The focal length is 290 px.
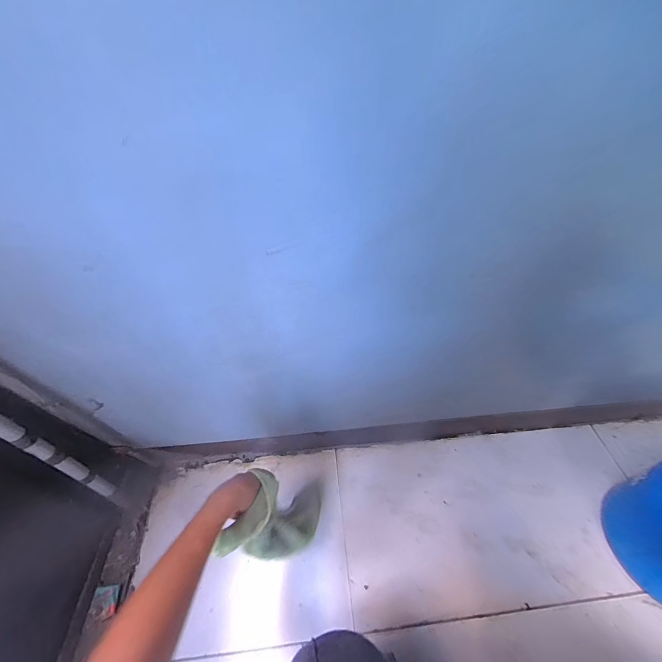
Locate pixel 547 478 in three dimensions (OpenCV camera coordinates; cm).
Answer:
(46.1, 31.5, 62.4)

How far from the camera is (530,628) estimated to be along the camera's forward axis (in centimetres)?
49.1

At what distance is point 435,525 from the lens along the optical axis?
0.599 m

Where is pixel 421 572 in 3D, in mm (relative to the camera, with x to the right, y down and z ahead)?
(173, 459, 558)

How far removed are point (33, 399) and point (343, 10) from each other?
2.463 ft

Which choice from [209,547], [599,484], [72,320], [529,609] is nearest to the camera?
[209,547]

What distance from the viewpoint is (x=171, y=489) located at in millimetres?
690

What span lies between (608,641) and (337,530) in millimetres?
459

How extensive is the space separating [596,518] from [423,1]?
0.894 m

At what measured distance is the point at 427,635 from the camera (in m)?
0.502

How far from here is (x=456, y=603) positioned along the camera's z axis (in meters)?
0.523

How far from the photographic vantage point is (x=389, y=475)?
0.666 meters

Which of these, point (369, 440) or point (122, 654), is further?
point (369, 440)

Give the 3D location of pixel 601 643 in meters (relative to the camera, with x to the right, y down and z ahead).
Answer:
(0.434, 0.502, 0.470)

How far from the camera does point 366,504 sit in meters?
0.636

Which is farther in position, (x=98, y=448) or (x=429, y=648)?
(x=98, y=448)

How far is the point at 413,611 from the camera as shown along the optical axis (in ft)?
1.715

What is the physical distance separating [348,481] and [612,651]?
1.576 feet

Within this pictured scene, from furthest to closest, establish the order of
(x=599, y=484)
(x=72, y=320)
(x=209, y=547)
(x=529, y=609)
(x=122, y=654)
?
(x=599, y=484) > (x=529, y=609) > (x=72, y=320) > (x=209, y=547) > (x=122, y=654)

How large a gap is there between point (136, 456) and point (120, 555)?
0.252 metres

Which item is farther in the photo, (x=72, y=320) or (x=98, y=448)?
(x=98, y=448)

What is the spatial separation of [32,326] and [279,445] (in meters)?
0.507

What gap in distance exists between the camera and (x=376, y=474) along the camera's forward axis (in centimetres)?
66.9
